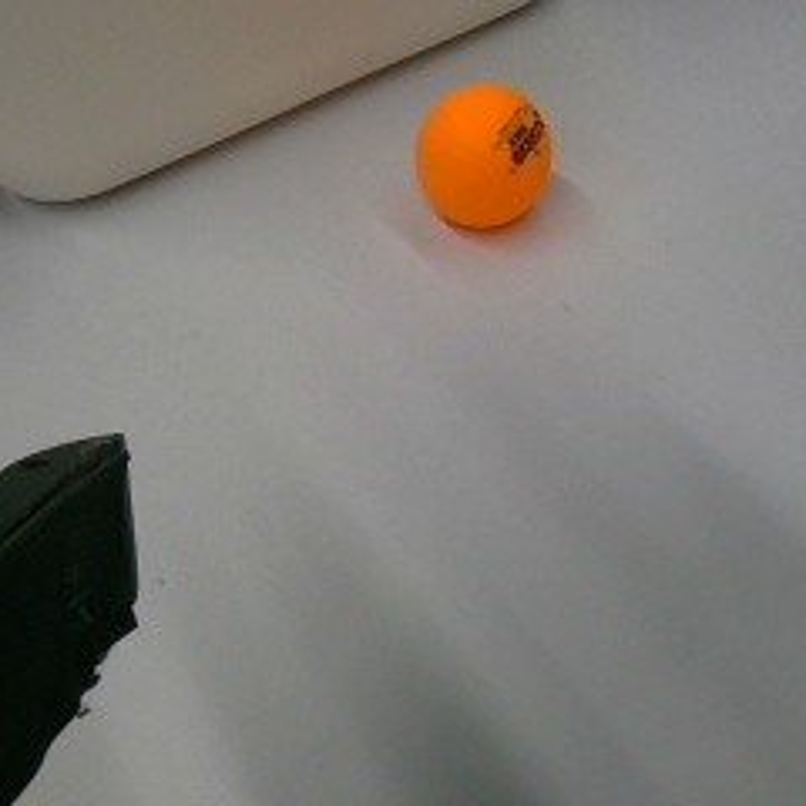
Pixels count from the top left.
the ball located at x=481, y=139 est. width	3.8 centimeters
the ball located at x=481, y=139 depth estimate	19.9 centimeters
